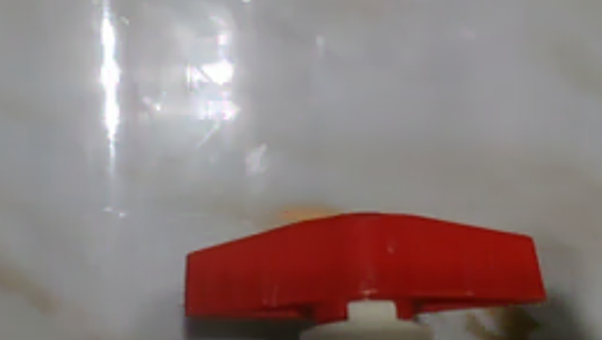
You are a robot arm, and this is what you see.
<question>What is the distance between the camera and the point at (x=33, y=212)? Use a full sentence.</question>
<answer>Looking through the camera, the point at (x=33, y=212) is about 33.7 centimetres away.</answer>
<question>What's the distance from my viewpoint to the point at (x=343, y=17)? Use a full sentence.</question>
<answer>The camera sees the point at (x=343, y=17) at a depth of 35.1 centimetres.</answer>
<question>Tell me how far into the scene the point at (x=29, y=275) sits, measured from the camera. Use a full sentence.</question>
<answer>Seen from the camera, the point at (x=29, y=275) lies at a depth of 33.6 centimetres.</answer>
<question>The point at (x=457, y=212) is less than 90 centimetres from camera, true? Answer yes or no.</question>
<answer>Yes</answer>
<question>does the point at (x=469, y=184) exceed 70 centimetres in distance from the camera
Answer yes or no.</question>
<answer>No</answer>
